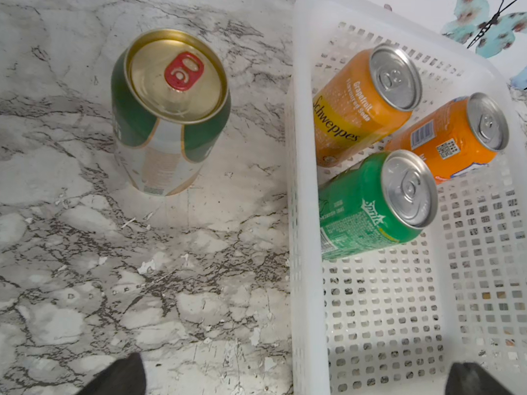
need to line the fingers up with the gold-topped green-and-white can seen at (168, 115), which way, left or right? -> left
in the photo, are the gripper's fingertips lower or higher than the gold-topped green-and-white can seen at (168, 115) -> lower
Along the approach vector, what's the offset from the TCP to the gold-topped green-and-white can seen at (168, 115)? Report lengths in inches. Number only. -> 4.2
